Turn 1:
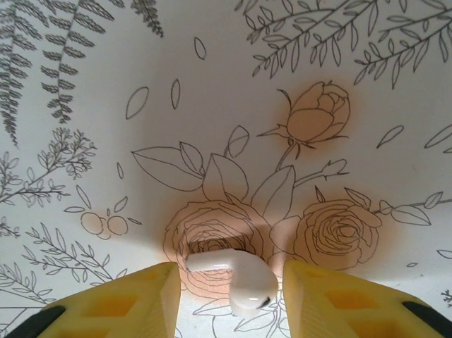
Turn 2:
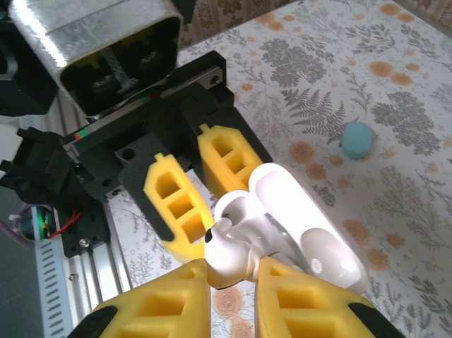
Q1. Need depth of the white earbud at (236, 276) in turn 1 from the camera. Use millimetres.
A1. 88 mm.

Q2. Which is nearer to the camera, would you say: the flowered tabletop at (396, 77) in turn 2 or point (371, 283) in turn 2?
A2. Point (371, 283) in turn 2.

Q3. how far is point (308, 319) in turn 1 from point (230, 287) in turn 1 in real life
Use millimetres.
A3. 29 mm.

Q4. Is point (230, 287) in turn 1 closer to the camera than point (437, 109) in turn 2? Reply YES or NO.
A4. YES.

